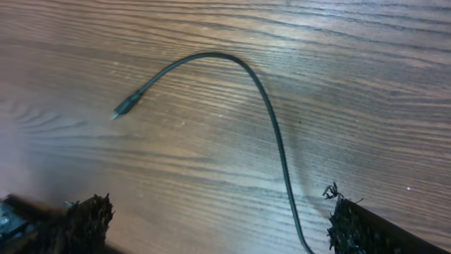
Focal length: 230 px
Question: Please report the left/right offset of the metal-tipped plug at pixel (127, 104) from the gripper. I need it in inches. Leave out the unit. Use signs: + is right.
Answer: -4.1

Question: if the hand moves 8 inches straight ahead, does it still fall short of the metal-tipped plug at pixel (127, 104)
Write 1 for yes and 0 for no.
Answer: 0

